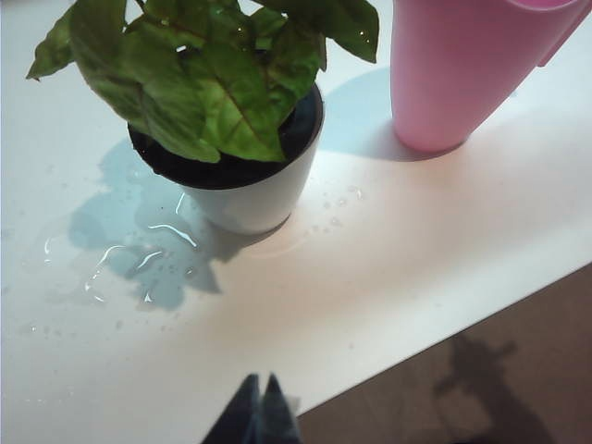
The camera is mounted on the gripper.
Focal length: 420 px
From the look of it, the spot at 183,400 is 330 millimetres from the camera.
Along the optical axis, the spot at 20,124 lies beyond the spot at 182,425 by 129 millimetres.
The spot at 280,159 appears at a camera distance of 196 millimetres.
